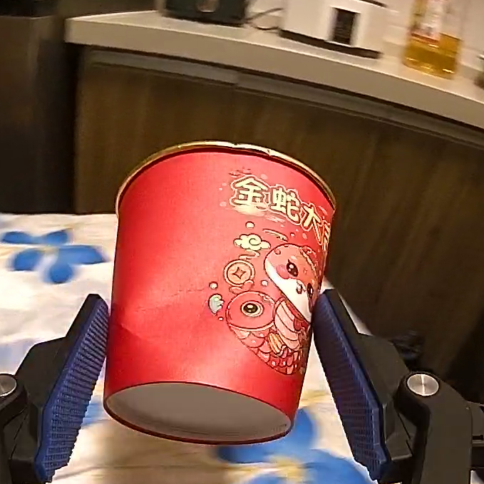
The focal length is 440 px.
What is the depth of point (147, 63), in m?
0.80
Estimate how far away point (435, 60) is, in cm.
98.0
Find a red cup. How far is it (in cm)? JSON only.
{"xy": [222, 228], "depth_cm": 12.1}
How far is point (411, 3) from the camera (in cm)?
111.8
